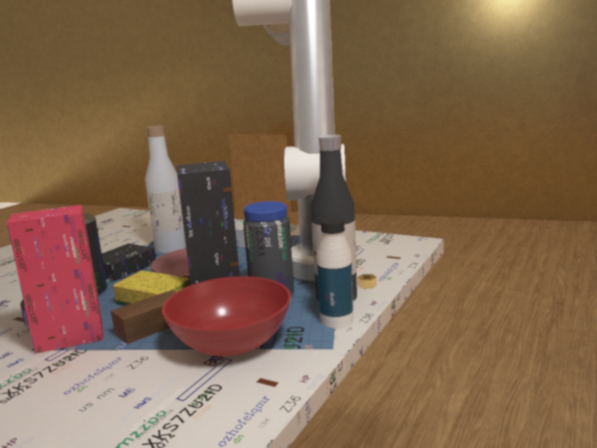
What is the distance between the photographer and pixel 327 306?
70.2 cm

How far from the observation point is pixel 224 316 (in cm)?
73.0

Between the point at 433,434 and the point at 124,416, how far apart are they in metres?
1.462

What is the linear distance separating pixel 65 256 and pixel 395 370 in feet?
5.648

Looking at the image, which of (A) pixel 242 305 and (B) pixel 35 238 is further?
(A) pixel 242 305

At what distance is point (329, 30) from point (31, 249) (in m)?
0.520

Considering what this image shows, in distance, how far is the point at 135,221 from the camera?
1.269 m

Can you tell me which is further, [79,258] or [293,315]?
[293,315]

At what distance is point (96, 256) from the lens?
841 mm

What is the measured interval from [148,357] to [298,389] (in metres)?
0.200

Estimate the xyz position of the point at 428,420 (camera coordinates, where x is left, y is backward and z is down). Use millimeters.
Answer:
(-437, -1858, 659)

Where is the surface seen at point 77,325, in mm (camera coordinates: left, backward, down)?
(278, -696, 127)

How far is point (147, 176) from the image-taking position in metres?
1.008

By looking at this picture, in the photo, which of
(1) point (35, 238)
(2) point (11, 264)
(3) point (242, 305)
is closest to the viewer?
(1) point (35, 238)

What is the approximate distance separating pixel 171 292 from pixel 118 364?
135 millimetres

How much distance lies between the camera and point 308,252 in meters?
0.869

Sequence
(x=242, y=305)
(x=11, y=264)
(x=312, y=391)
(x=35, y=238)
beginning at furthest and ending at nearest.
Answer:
(x=11, y=264)
(x=242, y=305)
(x=35, y=238)
(x=312, y=391)

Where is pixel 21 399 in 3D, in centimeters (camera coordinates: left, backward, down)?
(29.6, -59.2, 18.8)

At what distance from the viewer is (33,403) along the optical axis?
58.4 cm

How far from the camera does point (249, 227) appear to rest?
0.764m

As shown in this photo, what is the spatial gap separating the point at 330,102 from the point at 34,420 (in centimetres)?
56.7

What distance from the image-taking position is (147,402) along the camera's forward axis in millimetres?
574

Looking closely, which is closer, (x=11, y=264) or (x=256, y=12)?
(x=256, y=12)
